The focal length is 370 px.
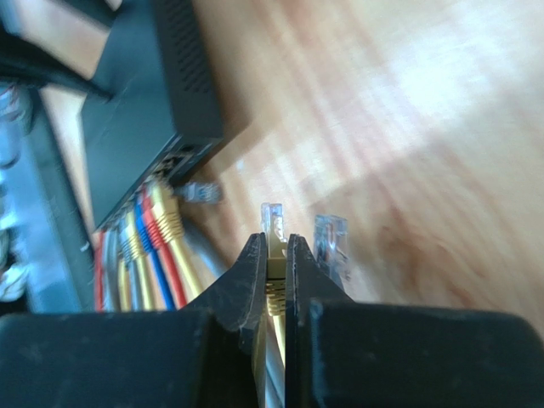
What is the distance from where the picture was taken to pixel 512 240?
10.7cm

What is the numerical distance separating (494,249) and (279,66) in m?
0.111

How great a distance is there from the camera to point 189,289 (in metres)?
0.201

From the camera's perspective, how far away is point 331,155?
0.150 meters

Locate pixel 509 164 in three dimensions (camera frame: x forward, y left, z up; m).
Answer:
(0.103, -0.068, 0.011)

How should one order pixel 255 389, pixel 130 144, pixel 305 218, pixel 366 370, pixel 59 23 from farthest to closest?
pixel 59 23 > pixel 130 144 > pixel 305 218 > pixel 255 389 > pixel 366 370

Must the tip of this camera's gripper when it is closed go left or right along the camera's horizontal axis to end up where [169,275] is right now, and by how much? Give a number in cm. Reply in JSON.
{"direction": "left", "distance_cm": 5.9}

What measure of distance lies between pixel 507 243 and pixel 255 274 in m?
0.075

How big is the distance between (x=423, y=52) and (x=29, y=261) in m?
0.889

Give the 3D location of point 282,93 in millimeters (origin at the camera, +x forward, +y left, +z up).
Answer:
(163, -5, 49)

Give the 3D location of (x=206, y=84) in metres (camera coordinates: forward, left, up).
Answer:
(0.186, 0.033, 0.061)

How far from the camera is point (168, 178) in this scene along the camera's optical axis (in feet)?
0.680

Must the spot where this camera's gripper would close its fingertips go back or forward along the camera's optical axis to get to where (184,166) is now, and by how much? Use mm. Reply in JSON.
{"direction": "forward", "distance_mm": 49}

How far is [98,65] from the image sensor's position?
0.242 metres

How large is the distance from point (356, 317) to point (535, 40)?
100mm

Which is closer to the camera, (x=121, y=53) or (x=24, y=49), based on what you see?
(x=24, y=49)

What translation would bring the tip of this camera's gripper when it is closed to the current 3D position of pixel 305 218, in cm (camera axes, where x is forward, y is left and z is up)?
(1.7, -1.4, 1.0)

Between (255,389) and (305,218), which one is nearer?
(255,389)

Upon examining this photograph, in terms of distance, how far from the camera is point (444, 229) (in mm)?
121

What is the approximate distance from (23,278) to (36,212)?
0.431 m

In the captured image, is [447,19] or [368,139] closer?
[447,19]

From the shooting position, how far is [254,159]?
18.5 cm

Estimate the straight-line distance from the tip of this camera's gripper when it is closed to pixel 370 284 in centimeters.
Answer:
4.2

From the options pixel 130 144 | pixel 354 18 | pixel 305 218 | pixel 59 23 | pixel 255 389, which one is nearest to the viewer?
pixel 255 389

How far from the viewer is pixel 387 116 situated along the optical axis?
128 millimetres

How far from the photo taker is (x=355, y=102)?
13.6 centimetres

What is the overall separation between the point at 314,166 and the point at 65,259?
1.628 feet
